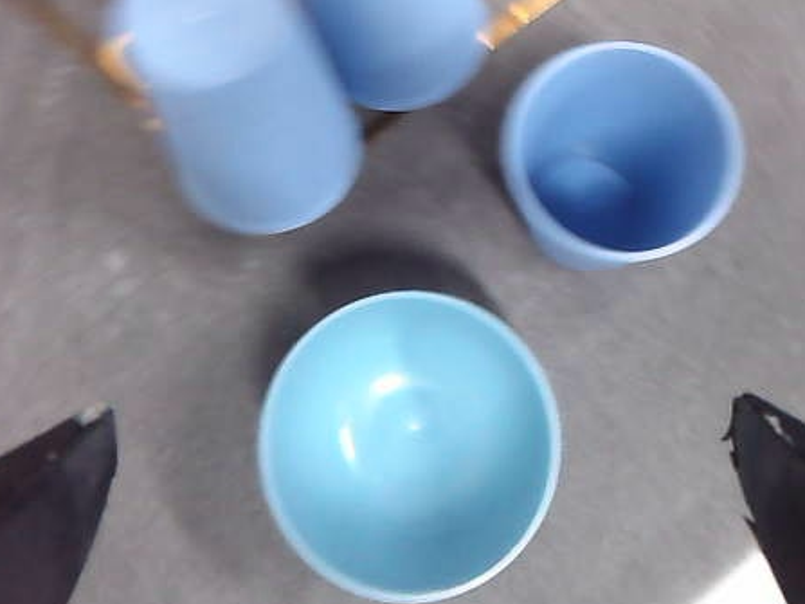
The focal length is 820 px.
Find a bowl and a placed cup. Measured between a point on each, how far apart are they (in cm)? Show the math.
Bowl: at (409, 426), depth ≈ 37.9 cm
Placed cup: at (622, 146), depth ≈ 37.5 cm
Offset across the image ≈ 16.2 cm
Depth offset = 37.9 - 37.5 = 0.4 cm
Distance = √(offset across the image² + depth offset²) = √(16.2² + 0.4²) = 16.2 cm
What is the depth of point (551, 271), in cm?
39.9
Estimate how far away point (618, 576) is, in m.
0.368
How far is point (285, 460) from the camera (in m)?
0.340
